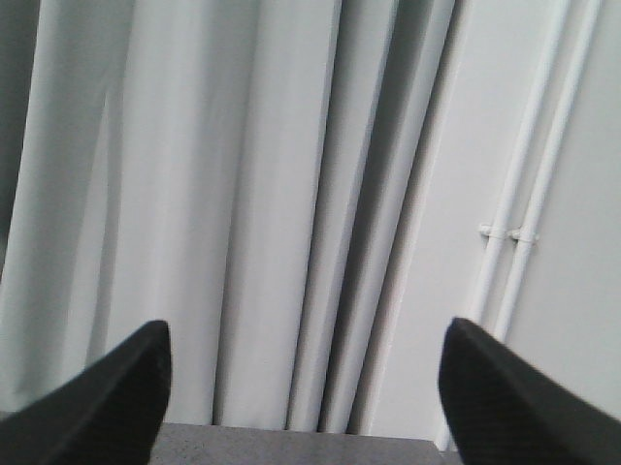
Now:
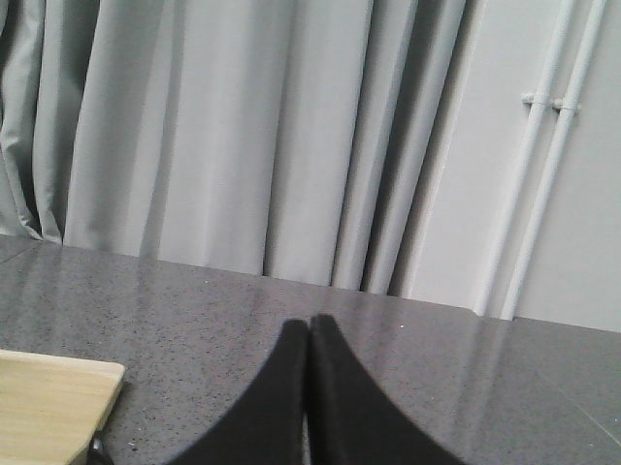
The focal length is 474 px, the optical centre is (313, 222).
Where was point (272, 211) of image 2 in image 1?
[221, 353]
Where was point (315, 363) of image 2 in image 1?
on the gripper
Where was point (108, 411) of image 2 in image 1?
out of view
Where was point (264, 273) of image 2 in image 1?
[214, 422]
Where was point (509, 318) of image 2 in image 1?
hidden
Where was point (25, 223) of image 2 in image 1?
out of view
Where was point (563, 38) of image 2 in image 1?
[518, 173]
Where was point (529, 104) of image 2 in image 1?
[486, 236]
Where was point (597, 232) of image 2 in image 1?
[559, 355]
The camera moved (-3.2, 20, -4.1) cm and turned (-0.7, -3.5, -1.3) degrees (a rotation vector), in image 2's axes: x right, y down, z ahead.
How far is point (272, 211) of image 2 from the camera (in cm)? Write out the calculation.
Same point in image 1: (221, 353)
Lens distortion: small
With the camera's turn undone = (221, 353) rotated by (0.7, 3.5, 1.3) degrees = (248, 344)
Parallax in y = 344 - 211 = 133 px
Pixels from centre = 344 - 222 = 122 px
Depth = (focal length × move down - pixels from centre × move ahead) / parallax = (474 × 20 - 122 × (-4.1)) / 133 = (9480 - (-500.2)) / 133 = 9980.2 / 133 = 75.0 cm
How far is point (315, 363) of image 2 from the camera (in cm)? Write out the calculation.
Same point in image 1: it moves with the camera, so can't triangulate
Depth by eye ≈ 9.2 cm
